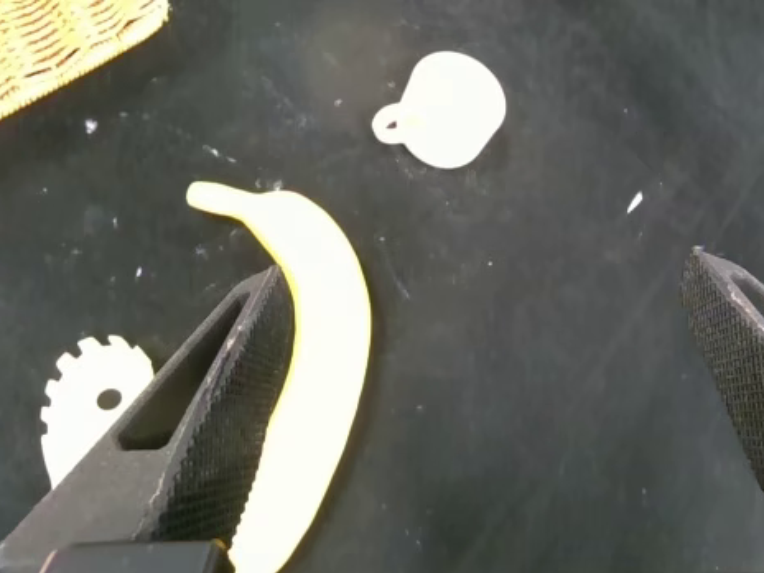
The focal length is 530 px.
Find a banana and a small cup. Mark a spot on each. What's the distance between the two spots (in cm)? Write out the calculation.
Banana: pixel (293, 228), depth ~ 24.9 cm
Small cup: pixel (447, 116), depth ~ 28.5 cm
Difference across the image ~ 9.7 cm
Depth difference = 28.5 - 24.9 = 3.6 cm
Distance = sqrt(difference across the image**2 + depth difference**2) = sqrt(9.7**2 + 3.6**2) = 10.3 cm
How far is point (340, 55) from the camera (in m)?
0.318
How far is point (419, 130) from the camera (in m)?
0.294
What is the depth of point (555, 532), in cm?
26.8
